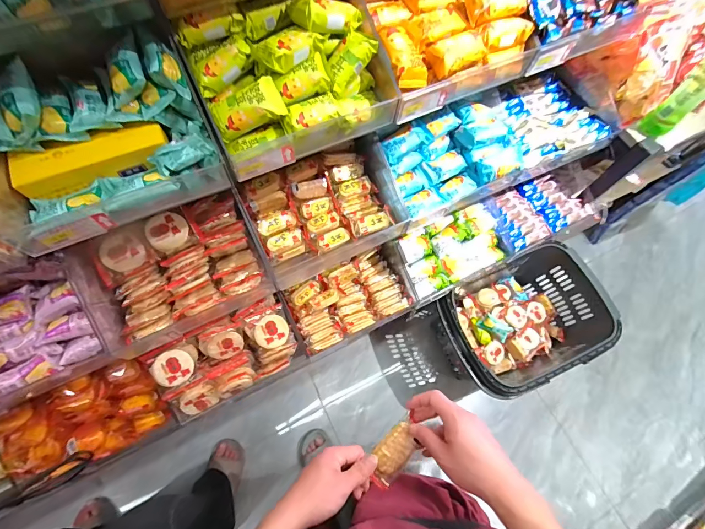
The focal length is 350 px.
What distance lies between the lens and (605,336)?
1131mm

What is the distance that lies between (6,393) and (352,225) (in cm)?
68.1

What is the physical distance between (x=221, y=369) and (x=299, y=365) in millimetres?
684

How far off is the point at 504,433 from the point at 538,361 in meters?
0.338

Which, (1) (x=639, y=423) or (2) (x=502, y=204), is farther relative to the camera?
(1) (x=639, y=423)

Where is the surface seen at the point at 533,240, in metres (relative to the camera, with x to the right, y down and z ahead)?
(0.505, -0.067, 0.970)

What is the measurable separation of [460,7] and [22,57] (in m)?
0.693

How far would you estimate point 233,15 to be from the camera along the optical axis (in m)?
0.535

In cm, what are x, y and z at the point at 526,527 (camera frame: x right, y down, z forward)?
(17.8, 26.9, 35.7)

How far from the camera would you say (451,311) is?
1082 mm

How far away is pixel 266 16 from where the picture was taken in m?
0.555

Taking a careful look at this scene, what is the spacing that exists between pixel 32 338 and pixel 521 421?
5.072 feet

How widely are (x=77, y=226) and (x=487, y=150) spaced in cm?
78.9

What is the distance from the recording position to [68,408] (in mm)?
683

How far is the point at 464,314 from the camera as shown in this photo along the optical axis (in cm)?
131.0

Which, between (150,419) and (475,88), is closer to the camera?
(475,88)

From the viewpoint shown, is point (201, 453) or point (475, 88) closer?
point (475, 88)

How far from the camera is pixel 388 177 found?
742 millimetres

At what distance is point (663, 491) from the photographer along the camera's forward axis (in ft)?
4.340

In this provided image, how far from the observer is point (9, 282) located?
0.626 metres

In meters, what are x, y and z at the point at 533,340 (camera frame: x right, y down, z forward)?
(0.649, 0.272, 1.251)

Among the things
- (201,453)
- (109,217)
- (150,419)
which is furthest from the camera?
(201,453)

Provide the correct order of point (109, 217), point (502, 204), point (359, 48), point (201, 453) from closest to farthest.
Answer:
point (109, 217) < point (359, 48) < point (502, 204) < point (201, 453)
